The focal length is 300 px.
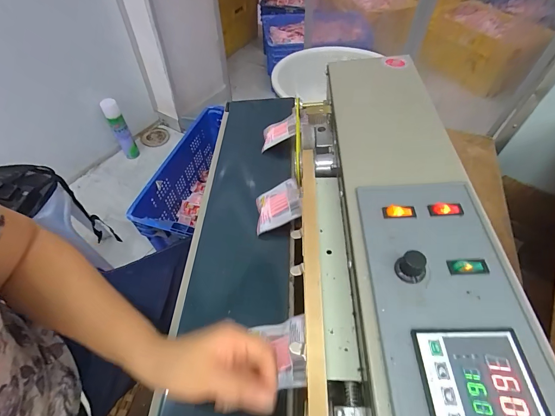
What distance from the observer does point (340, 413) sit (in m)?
0.237

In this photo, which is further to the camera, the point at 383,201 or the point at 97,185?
the point at 97,185

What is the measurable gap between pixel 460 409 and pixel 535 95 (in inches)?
33.08

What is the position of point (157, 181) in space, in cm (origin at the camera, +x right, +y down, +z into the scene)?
(-39.1, -8.7, 98.9)

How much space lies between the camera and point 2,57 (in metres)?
1.393

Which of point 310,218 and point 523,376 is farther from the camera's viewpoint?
point 310,218

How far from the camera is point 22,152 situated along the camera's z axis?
1.598m

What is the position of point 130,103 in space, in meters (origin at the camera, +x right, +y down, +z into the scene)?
(-0.734, -0.525, 1.515)

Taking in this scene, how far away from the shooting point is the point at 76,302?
0.288 metres

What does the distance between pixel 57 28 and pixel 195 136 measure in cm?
82.1

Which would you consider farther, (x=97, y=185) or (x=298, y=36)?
(x=298, y=36)

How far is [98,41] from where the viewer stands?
1.321 m

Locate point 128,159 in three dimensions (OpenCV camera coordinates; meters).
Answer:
(-0.736, -0.241, 1.492)

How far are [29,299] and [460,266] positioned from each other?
39.2 cm

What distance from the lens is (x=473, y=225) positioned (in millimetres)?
277

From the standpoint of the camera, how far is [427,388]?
0.675 ft

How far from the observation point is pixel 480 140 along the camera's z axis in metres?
0.811

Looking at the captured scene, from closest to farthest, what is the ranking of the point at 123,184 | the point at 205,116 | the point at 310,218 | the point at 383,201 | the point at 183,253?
the point at 383,201
the point at 310,218
the point at 183,253
the point at 205,116
the point at 123,184

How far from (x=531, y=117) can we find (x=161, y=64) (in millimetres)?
1338

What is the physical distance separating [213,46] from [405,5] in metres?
1.449

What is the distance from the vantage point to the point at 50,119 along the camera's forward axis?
1.565 meters

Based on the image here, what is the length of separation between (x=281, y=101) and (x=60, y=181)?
64.8 centimetres

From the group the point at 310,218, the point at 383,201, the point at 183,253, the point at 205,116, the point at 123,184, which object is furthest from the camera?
the point at 123,184
